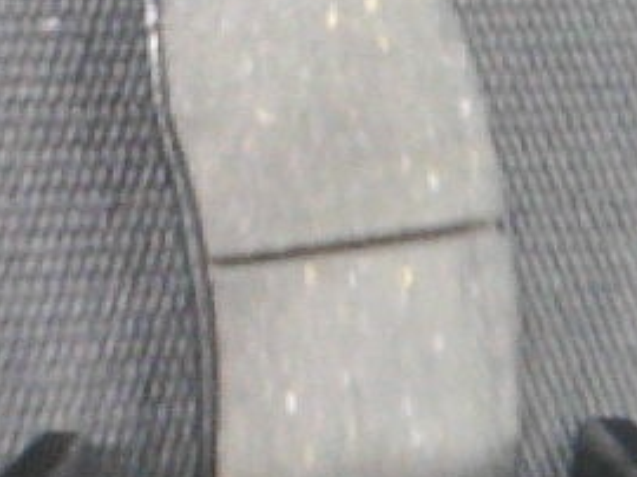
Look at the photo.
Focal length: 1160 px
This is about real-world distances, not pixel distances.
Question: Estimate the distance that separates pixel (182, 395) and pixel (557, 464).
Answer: The distance from pixel (182, 395) to pixel (557, 464) is 5.1 centimeters.

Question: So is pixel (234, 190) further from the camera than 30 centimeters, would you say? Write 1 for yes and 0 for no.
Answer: 0

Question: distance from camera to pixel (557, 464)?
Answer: The distance between the camera and pixel (557, 464) comes out to 15.7 centimeters.

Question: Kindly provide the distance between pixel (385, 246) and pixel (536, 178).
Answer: The vector from pixel (385, 246) to pixel (536, 178) has a length of 2.8 centimeters.

